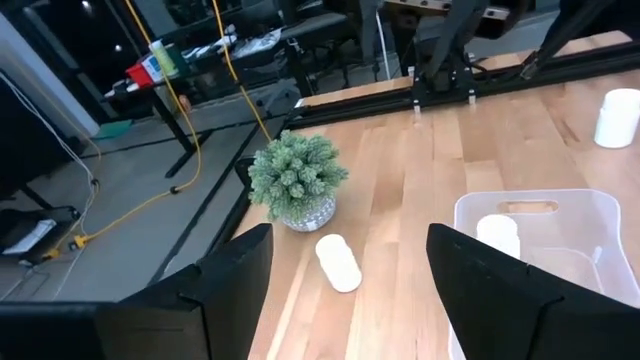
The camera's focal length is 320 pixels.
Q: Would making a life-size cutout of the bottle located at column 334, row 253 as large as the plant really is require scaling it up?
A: yes
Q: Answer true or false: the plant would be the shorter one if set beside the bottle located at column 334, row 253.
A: false
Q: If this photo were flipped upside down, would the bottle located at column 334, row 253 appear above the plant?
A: yes
